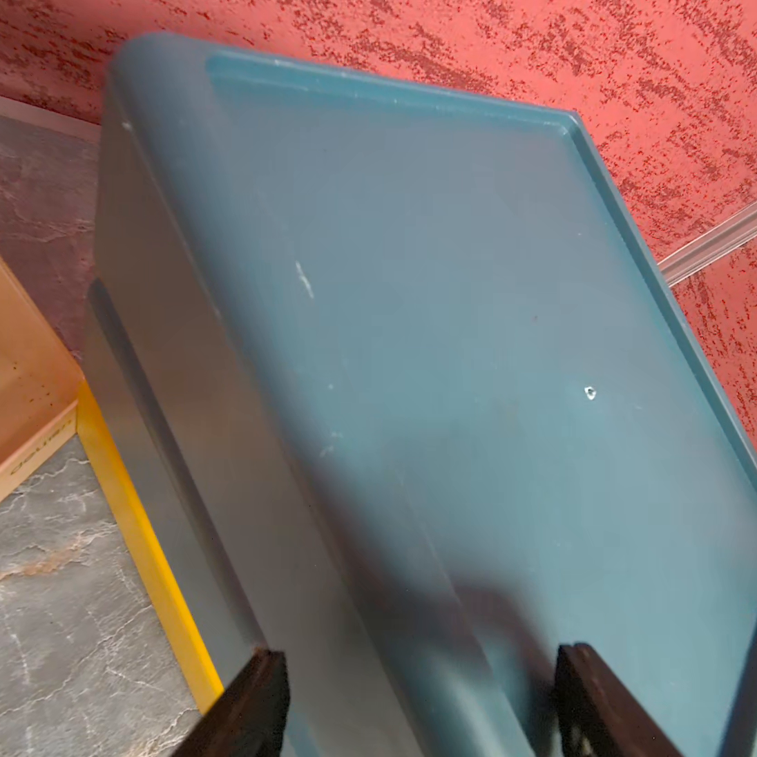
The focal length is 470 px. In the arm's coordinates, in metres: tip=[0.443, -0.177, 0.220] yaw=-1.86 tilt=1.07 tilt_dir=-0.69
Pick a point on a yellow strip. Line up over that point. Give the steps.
Yellow strip: at (180, 646)
Spot straight below the gripper: (421, 669)
Error right in the picture ~ -0.011 m
Error up in the picture ~ 0.007 m
Picture right, in the arm's axes = (cos(yaw), sin(yaw)) = (cos(-1.86), sin(-1.86)) = (-0.285, -0.958)
Picture up, in the arm's axes = (-sin(yaw), cos(yaw)) = (0.958, -0.285)
Move = error right * picture right + error up * picture up = -0.011 * (-0.285, -0.958) + 0.007 * (0.958, -0.285) = (0.010, 0.009) m
Target = tip + move = (0.443, -0.177) + (0.010, 0.009) = (0.453, -0.168) m
Length of the move = sqrt(0.010**2 + 0.009**2) = 0.013 m
Lined up before moving (within 0.02 m)? 0.013 < 0.02, so yes
